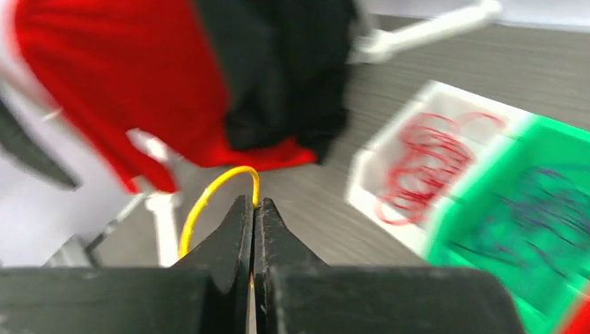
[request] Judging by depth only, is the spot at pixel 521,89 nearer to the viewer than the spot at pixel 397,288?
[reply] no
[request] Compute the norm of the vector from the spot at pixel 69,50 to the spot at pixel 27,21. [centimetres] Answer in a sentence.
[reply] It comes to 5 cm.
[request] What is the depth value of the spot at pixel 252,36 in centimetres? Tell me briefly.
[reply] Looks like 35 cm.
